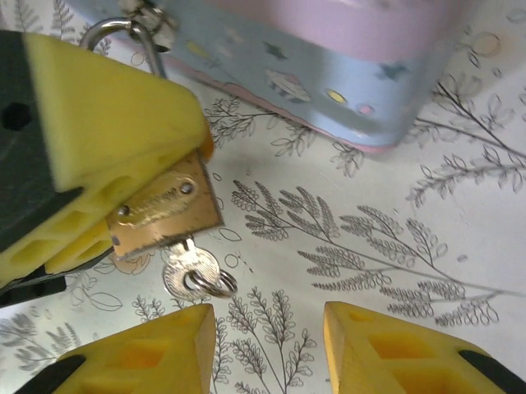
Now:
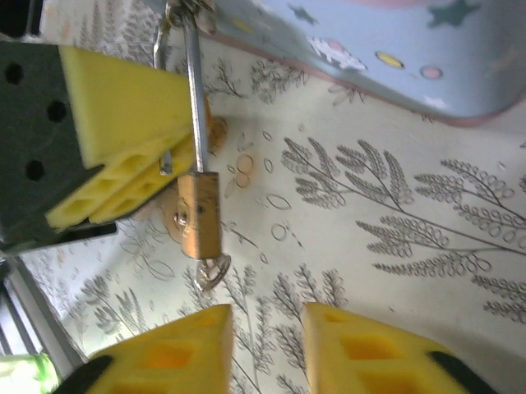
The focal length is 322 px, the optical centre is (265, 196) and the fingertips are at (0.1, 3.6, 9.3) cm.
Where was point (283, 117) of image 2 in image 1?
[232, 161]
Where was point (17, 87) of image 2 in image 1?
out of view
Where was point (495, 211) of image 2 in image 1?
[392, 242]
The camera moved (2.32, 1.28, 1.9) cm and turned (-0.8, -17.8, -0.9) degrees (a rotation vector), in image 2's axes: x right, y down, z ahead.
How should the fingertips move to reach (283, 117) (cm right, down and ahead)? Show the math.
In image 1: (232, 161)
Lens distortion: small
Without the rotation = (232, 161) rotated by (0.8, 17.8, 0.9) degrees = (334, 156)
Disparity in x = 334 - 283 = 51 px
Pixels from centre = 334 - 265 = 69 px
Depth = (focal length * move right - pixels from centre * move ahead) / disparity = (322 * 2.32 - 69 * 1.9) / 51 = (747.04 - 131.1) / 51 = 615.94 / 51 = 12.1 cm
Right of the camera = (x - centre x) * depth / focal length = (283 - 265) * 12.1 / 322 = 0.7 cm
Down from the camera = (y - centre y) * depth / focal length = (117 - 196) * 12.1 / 322 = -3.0 cm
From the fingertips = (right, down, depth) - fingertips = (0.7, -3.0, 12.1) - (0.1, 3.6, 9.3) = (0.6, -6.6, 2.8) cm
Between the fingers? no
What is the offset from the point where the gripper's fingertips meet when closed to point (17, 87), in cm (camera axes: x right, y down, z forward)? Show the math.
In image 1: out of view, so can't triangulate
Estimated depth: about 8.8 cm
Right of the camera = (x - centre x) * depth / focal length = (17 - 265) * 8.8 / 322 = -6.8 cm
Down from the camera = (y - centre y) * depth / focal length = (87 - 196) * 8.8 / 322 = -3.0 cm
From the fingertips = (right, down, depth) - fingertips = (-6.8, -3.0, 8.8) - (0.1, 3.6, 9.3) = (-6.9, -6.6, -0.5) cm
Between the fingers? no
